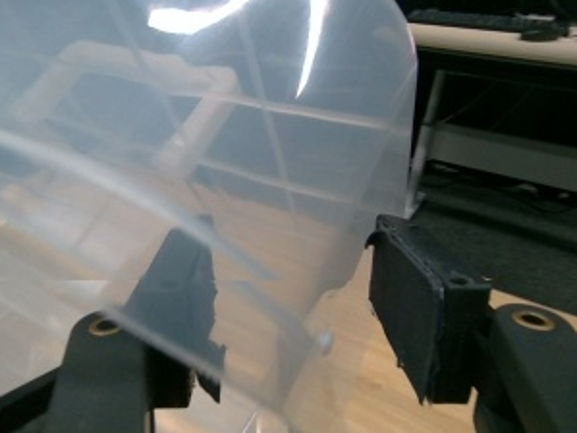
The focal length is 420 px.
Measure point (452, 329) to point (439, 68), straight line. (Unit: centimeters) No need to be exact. 105 centimeters
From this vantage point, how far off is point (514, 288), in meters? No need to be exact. 1.45 meters
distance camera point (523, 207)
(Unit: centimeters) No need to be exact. 188 centimeters
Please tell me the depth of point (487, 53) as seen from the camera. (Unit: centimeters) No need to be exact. 96 centimeters
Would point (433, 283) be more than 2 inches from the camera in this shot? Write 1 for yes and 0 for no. 1
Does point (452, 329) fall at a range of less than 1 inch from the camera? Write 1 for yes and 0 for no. 0
